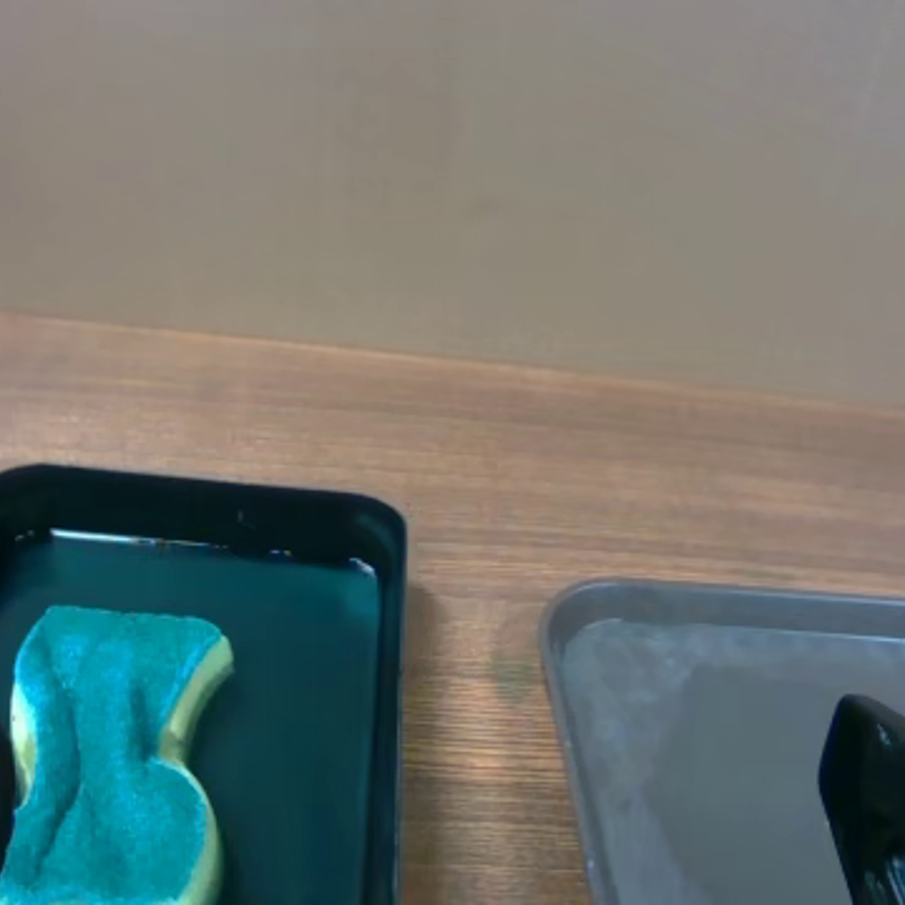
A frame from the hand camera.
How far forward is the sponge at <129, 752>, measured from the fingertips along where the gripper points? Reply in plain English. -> Still 0.114m.
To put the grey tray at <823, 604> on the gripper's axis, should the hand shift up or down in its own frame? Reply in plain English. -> Move the gripper down.
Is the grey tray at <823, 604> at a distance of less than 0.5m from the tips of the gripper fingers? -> Yes
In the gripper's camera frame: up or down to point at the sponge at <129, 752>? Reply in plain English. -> Head down to aim at the sponge at <129, 752>.
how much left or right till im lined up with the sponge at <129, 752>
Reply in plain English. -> 0.089m to the left, more or less.
